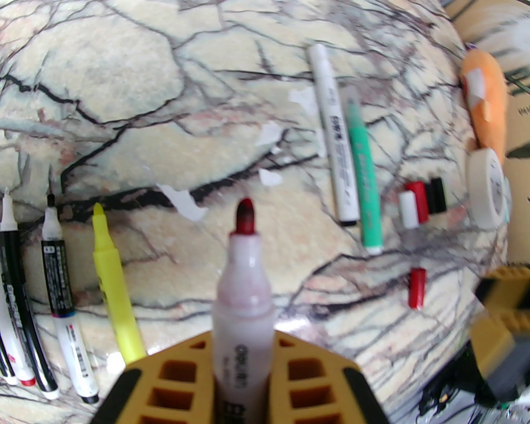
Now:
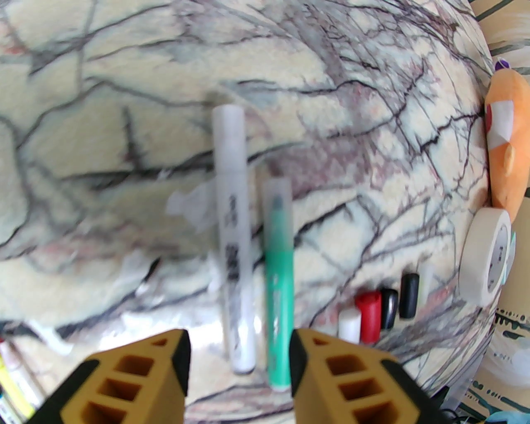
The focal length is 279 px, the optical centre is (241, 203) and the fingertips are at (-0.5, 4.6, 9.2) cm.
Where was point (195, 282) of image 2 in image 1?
[310, 149]
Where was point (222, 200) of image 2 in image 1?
[324, 90]
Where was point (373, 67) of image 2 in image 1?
[382, 45]
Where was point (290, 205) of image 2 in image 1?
[359, 105]
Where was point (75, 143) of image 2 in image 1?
[225, 52]
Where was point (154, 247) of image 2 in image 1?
[283, 120]
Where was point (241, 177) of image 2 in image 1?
[332, 81]
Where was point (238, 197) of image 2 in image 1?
[333, 90]
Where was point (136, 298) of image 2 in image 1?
[272, 156]
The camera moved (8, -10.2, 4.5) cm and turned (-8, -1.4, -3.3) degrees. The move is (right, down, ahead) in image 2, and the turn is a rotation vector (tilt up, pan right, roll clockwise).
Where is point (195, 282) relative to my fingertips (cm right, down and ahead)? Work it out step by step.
Same point in image 1: (310, 149)
Lens distortion: small
With the camera's turn undone = (310, 149) rotated by (8, 1.4, 3.3) degrees = (324, 111)
Parallax in y = 111 - 282 = -171 px
Pixels from centre = 111 - 203 = -92 px
Depth = (focal length * move down - pixels from centre * move ahead) / parallax = (279 * (-10.2) - (-92) * 4.5) / (-171) = (-2845.8 - (-414)) / (-171) = -2431.8 / (-171) = 14.2 cm
Right of the camera ~ -2.4 cm
Down from the camera ~ 4.2 cm
Offset = (right, down, depth) - fingertips = (-2.4, 4.2, 14.2) - (-0.5, 4.6, 9.2) = (-1.9, -0.4, 5.0) cm
Would closing now pinch that exact spot? no
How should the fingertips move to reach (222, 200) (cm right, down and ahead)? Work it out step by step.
Same point in image 1: (324, 90)
Lens distortion: too large to triangulate
Depth ~ 12.5 cm
Right of the camera = (x - centre x) * depth / focal length = (222 - 241) * 12.5 / 279 = -0.9 cm
Down from the camera = (y - centre y) * depth / focal length = (200 - 203) * 12.5 / 279 = -0.1 cm
Offset = (right, down, depth) - fingertips = (-0.9, -0.1, 12.5) - (-0.5, 4.6, 9.2) = (-0.4, -4.7, 3.3) cm
Would closing now pinch that exact spot? no
